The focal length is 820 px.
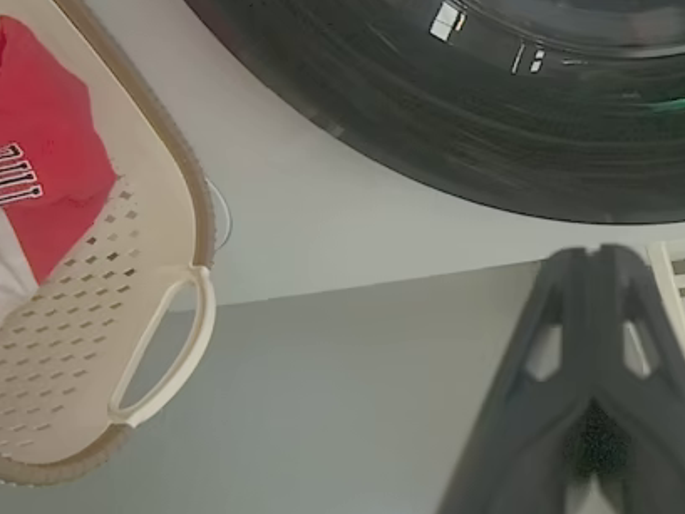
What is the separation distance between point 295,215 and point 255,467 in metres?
0.332

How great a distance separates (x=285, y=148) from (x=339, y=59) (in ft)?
0.390

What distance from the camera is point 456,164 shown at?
0.476 meters

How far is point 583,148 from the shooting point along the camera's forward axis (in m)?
0.449

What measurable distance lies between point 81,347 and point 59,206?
10.7cm

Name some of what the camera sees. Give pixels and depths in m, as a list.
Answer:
- basket (161, 136): 0.575 m

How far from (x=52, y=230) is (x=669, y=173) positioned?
0.341 meters

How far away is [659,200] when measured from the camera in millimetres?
445

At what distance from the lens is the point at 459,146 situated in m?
0.469

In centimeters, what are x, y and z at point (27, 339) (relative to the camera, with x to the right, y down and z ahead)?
(-18.7, 5.0, 58.9)

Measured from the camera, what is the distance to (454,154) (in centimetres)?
47.2

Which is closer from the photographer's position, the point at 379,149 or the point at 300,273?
the point at 379,149

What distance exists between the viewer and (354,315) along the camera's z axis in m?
1.041

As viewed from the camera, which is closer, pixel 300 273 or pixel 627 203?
pixel 627 203

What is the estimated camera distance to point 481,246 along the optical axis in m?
0.580

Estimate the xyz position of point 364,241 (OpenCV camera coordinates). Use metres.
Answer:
(0.018, -0.009, 0.608)

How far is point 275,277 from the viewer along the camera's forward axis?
2.166 ft

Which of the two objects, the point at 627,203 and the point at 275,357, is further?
the point at 275,357
